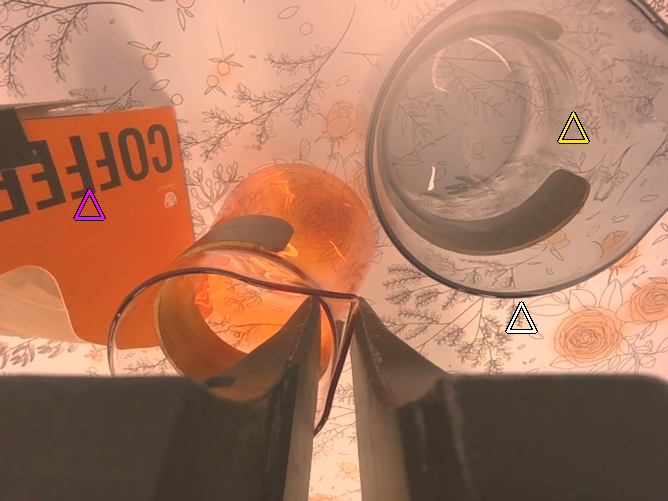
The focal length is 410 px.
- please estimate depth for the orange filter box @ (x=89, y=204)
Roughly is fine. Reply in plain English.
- The distance between the lens and the orange filter box @ (x=89, y=204) is 17 cm.
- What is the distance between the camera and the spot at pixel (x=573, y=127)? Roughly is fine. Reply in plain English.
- In camera coordinates, the spot at pixel (x=573, y=127) has a depth of 21 cm.
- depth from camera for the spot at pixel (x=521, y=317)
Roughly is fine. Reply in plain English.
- The camera sees the spot at pixel (x=521, y=317) at a depth of 25 cm.
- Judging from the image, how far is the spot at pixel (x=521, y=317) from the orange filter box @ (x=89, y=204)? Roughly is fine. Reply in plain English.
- The distance separating the spot at pixel (x=521, y=317) and the orange filter box @ (x=89, y=204) is roughly 24 cm.
